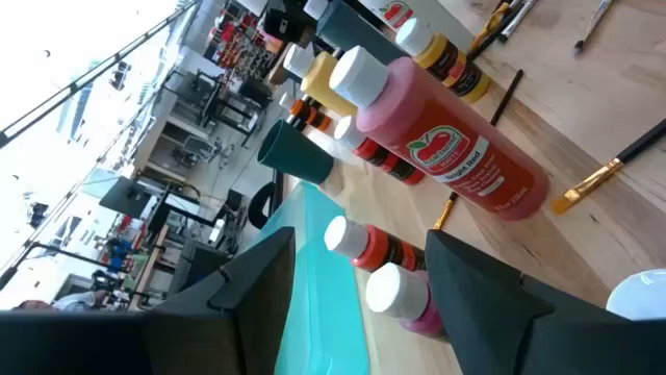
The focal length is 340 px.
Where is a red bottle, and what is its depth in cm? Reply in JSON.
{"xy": [373, 248], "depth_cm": 24.3}
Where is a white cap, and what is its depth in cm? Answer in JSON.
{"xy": [359, 76], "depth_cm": 17.7}
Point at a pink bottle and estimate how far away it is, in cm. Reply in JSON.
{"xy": [417, 120], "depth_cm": 18.3}
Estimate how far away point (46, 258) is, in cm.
302.2
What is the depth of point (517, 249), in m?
0.229
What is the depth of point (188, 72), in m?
4.231
